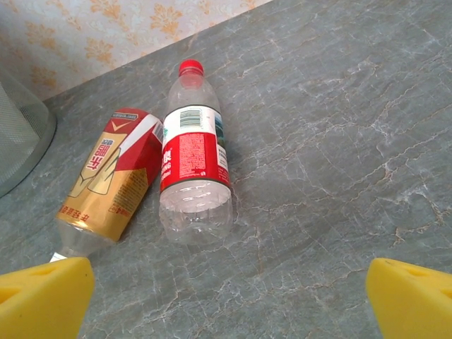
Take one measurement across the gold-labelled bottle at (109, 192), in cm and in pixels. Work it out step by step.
True span ~ 6.6 cm
Edges: (79, 175), (137, 208)
Span in the image = sqrt((137 - 79)**2 + (208 - 175)**2) = 67 px
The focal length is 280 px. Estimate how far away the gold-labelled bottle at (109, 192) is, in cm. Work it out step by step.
Distance from the camera = focal length * true span / span in the image = 280 * 6.6 / 67 = 27.6 cm
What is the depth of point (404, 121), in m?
0.246
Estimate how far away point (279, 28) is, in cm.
39.1
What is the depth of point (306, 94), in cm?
30.7
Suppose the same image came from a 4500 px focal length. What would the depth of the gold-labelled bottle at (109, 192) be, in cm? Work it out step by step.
Distance from the camera = focal length * true span / span in the image = 4500 * 6.6 / 67 = 443.3 cm
